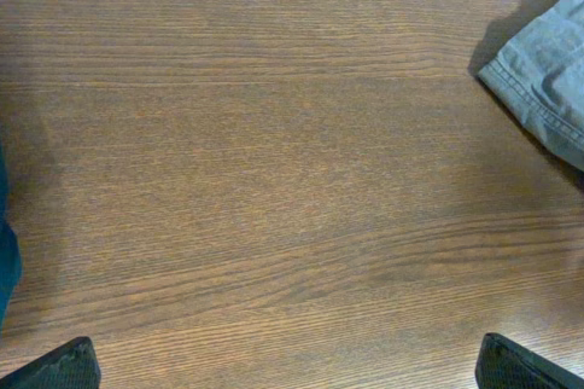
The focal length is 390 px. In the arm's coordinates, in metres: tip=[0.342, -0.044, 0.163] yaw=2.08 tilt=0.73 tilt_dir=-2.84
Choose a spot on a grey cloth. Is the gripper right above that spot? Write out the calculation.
Grey cloth: at (580, 74)
Going straight down, the gripper lands at: (242, 334)
Gap right in the image ≈ 0.292 m
Gap up in the image ≈ 0.223 m
Image right, in the arm's axes = (cos(yaw), sin(yaw)) = (cos(2.08), sin(2.08)) = (-0.487, 0.873)
Image up, in the arm's axes = (-sin(yaw), cos(yaw)) = (-0.873, -0.487)
Move = gap right * image right + gap up * image up = 0.292 * (-0.487, 0.873) + 0.223 * (-0.873, -0.487) = (-0.337, 0.146) m
Goal = tip + move = (0.342, -0.044) + (-0.337, 0.146) = (0.005, 0.102) m
Distance to move = sqrt((-0.337)^2 + 0.146^2) = 0.367 m
Lined up (within 0.02 m)? 0.367 >= 0.02, so no
